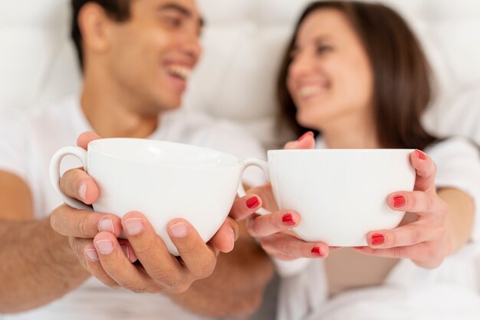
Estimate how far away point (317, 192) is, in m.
0.54
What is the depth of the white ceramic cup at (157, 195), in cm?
48.4
